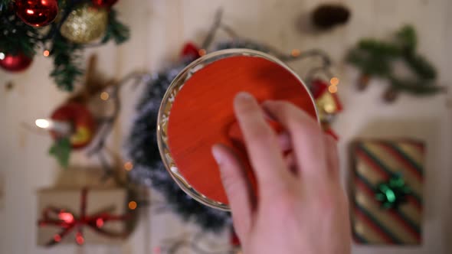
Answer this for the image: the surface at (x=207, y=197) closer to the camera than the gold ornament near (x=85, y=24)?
Yes

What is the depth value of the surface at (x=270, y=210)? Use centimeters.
29.2 cm

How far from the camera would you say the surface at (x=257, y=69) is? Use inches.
13.6 in

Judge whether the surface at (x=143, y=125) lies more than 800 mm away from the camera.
No

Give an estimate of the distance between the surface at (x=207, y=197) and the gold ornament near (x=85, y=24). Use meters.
0.250 m

